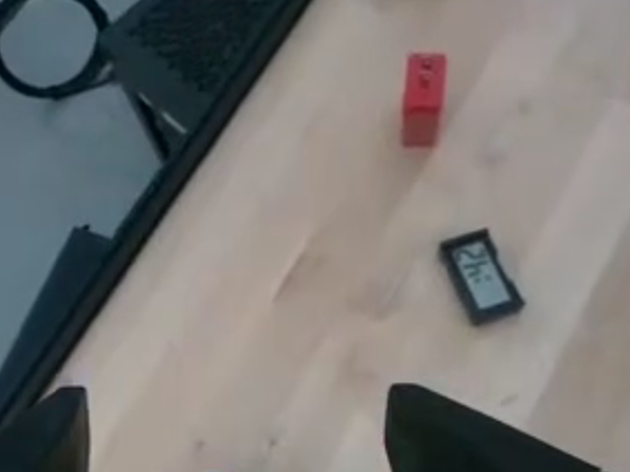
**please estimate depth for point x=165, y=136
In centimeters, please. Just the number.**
113.4

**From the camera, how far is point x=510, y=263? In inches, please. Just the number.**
21.2

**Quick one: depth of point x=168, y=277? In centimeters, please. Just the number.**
54.8

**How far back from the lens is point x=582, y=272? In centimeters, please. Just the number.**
53.4

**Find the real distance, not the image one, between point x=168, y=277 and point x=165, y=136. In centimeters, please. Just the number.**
62.8

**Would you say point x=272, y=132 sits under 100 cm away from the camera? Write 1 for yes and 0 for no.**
1

